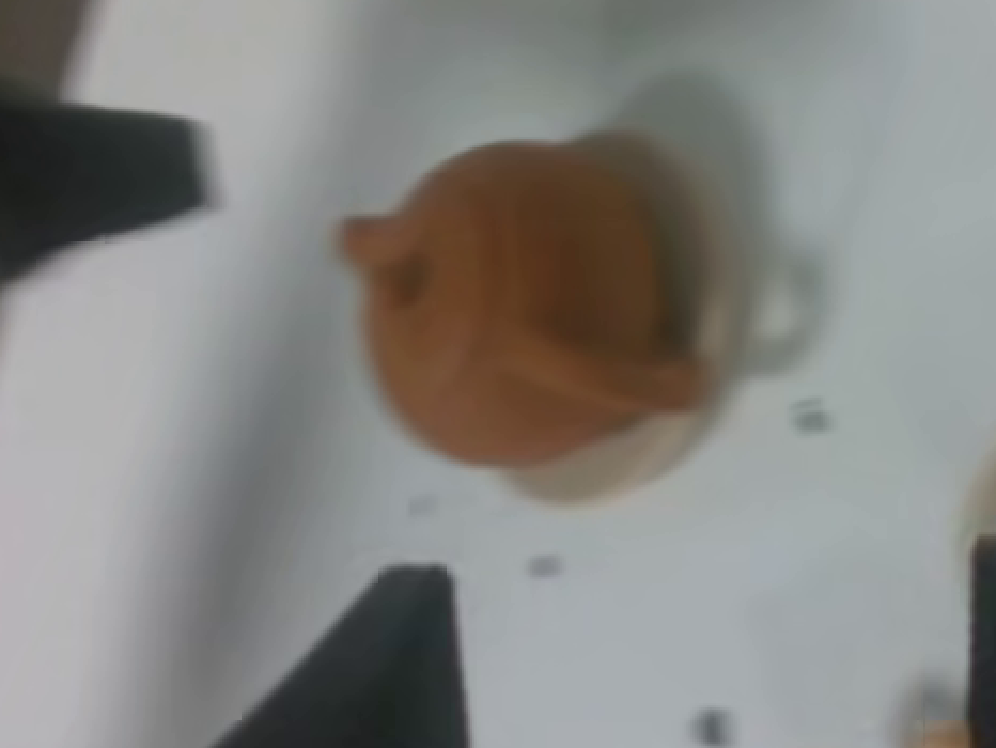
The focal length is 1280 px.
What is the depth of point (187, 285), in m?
0.574
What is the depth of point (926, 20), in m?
0.324
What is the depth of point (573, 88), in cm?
41.6
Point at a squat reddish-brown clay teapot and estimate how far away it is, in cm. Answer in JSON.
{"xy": [516, 319], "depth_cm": 30.6}
